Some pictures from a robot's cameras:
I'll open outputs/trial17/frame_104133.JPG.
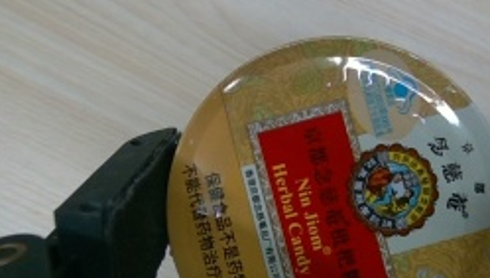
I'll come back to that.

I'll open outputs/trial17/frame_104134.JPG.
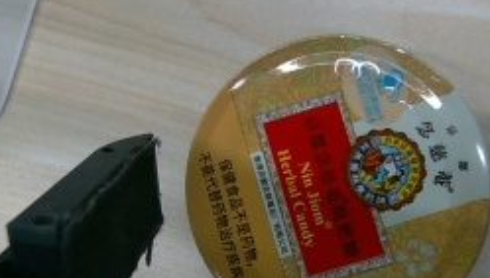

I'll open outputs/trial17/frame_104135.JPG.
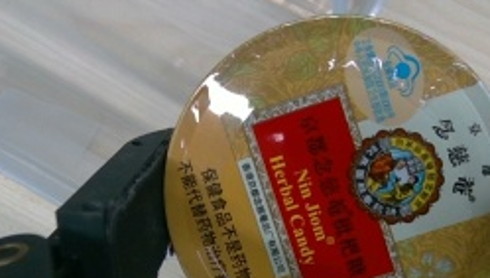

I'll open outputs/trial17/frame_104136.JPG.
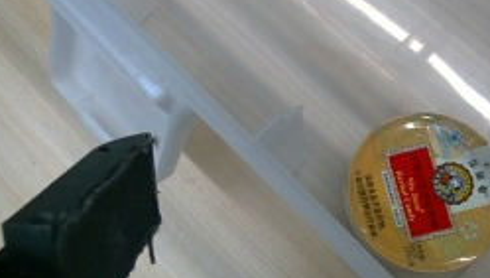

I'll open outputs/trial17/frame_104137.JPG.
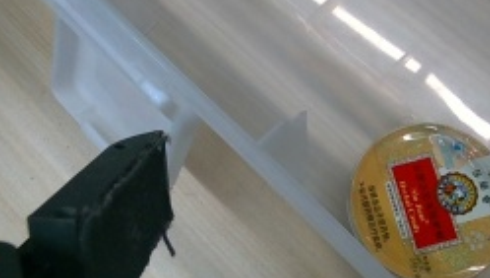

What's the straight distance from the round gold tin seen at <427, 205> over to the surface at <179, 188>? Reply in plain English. 0.121 metres
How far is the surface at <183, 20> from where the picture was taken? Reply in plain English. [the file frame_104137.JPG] It's 0.249 metres away.
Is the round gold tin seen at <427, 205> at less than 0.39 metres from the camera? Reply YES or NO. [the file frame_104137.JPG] YES.
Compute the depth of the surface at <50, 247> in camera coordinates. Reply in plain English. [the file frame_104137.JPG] I'd say 0.069 metres.
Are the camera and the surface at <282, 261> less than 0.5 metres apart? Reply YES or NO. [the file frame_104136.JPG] YES.
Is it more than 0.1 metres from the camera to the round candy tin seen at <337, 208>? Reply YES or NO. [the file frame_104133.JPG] NO.
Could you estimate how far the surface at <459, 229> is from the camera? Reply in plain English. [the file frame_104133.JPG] Close to 0.074 metres.
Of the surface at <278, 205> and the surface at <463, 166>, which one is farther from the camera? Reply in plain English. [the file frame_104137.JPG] The surface at <278, 205> is deeper.
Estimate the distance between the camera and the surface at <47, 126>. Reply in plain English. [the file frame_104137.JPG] It's about 0.245 metres away.
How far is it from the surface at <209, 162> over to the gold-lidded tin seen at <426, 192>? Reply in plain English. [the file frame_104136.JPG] Roughly 0.108 metres.
